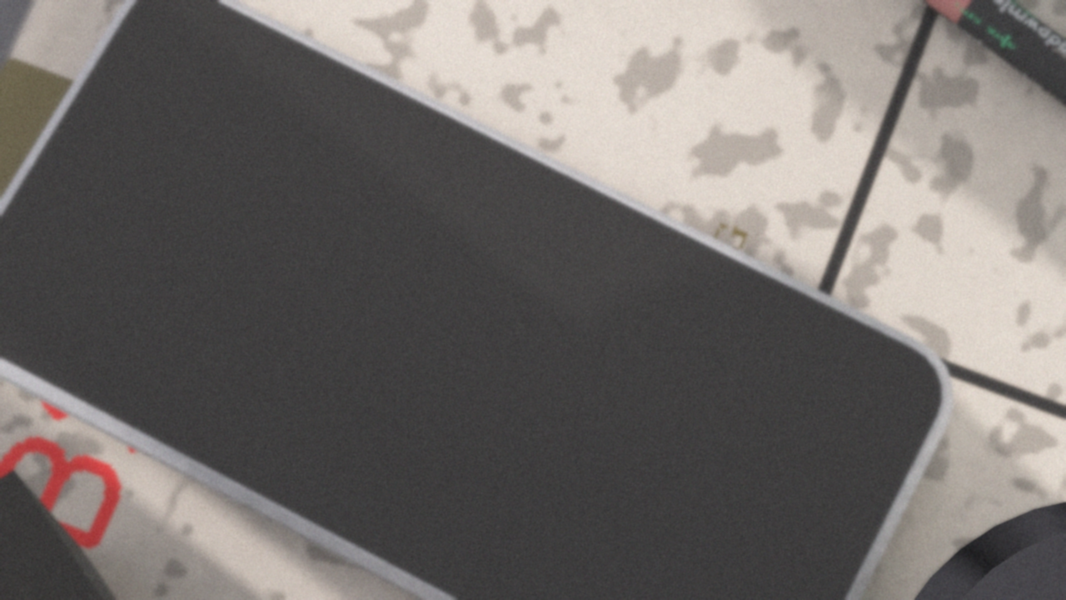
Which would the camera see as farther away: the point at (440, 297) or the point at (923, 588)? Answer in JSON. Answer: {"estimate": "point at (440, 297)"}
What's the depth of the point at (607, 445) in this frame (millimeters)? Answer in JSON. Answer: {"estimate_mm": 413}
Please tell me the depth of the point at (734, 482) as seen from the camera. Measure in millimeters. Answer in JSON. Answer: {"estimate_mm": 411}
